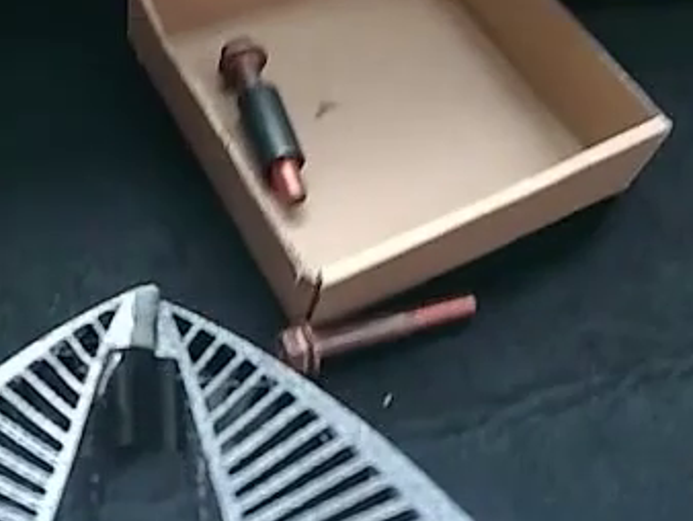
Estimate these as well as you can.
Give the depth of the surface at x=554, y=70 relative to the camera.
0.395 m
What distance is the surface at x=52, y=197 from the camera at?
0.320 m
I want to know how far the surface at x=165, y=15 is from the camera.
0.359 m
